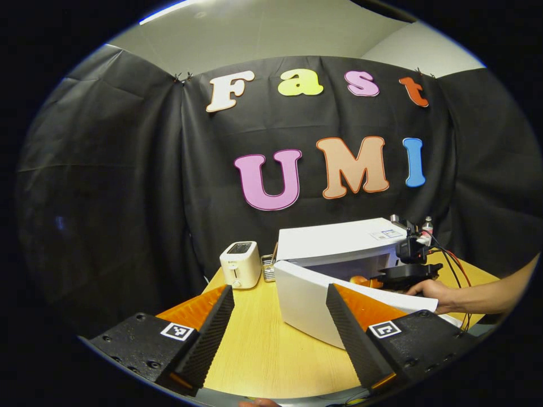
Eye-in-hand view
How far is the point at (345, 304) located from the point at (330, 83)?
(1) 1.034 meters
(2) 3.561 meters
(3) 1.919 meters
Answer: 1
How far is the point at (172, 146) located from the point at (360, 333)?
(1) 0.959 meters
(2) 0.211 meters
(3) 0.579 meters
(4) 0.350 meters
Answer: 1
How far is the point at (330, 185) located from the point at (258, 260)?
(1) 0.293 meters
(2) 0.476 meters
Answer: 2
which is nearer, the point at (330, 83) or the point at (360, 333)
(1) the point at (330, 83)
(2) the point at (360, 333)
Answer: 2
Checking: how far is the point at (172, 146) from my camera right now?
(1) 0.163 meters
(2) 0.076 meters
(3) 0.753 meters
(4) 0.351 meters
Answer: 3
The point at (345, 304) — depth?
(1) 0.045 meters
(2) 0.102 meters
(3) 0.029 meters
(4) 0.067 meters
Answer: 2
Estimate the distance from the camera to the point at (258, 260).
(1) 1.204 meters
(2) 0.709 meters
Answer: 2
